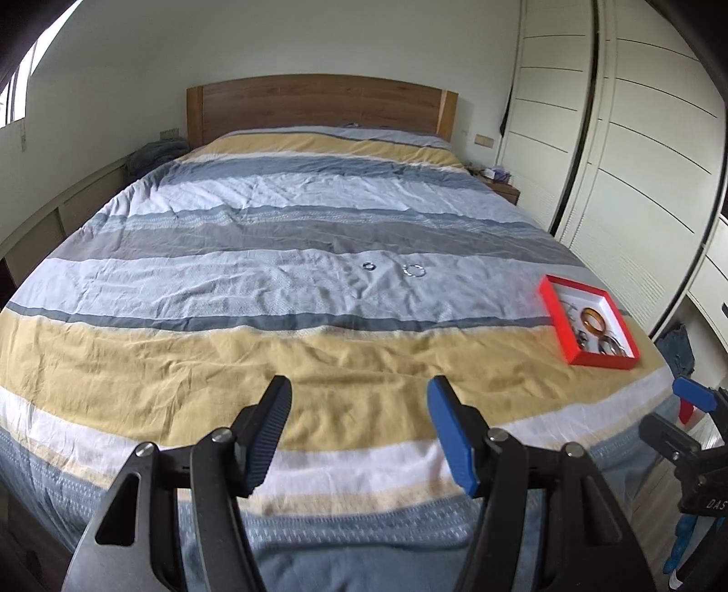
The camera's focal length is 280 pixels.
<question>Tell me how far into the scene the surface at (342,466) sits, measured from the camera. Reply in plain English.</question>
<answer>The surface at (342,466) has a depth from the camera of 23.5 cm.</answer>
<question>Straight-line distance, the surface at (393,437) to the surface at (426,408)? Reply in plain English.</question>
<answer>From the surface at (393,437) to the surface at (426,408) it is 5.3 cm.</answer>
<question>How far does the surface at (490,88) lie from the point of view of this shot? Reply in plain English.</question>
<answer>The surface at (490,88) appears at a camera distance of 145.2 cm.</answer>
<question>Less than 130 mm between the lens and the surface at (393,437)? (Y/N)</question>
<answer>N</answer>
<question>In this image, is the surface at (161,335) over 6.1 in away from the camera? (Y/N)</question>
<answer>Y</answer>
